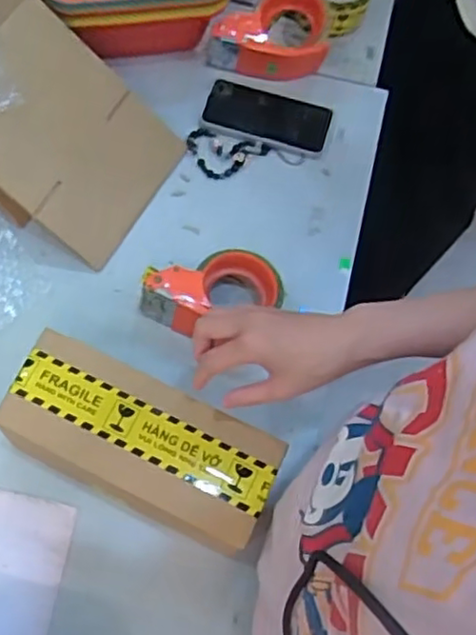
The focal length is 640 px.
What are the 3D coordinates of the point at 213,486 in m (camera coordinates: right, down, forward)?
(-0.024, 0.148, 0.539)

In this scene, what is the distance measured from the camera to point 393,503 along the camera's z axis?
12.38 inches

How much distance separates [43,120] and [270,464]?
1.479 ft

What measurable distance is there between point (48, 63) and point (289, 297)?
37.6 centimetres

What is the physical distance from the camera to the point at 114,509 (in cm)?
62.0

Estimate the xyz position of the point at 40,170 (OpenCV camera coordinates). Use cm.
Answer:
(-22.3, -15.9, 69.6)

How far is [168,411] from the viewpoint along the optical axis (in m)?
0.56

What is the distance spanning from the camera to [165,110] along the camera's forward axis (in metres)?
0.80

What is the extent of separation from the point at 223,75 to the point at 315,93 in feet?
0.40

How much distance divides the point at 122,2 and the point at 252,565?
0.63 meters

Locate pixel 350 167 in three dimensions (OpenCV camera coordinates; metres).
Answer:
(0.127, -0.177, 0.829)

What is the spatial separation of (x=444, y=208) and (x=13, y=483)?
898mm

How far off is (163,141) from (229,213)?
123 mm

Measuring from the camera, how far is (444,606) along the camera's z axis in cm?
25.6

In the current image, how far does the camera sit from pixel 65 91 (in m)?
0.72

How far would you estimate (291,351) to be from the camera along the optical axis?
1.606ft

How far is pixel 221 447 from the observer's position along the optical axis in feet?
1.82

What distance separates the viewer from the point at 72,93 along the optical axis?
72.6cm

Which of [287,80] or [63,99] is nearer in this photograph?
[63,99]
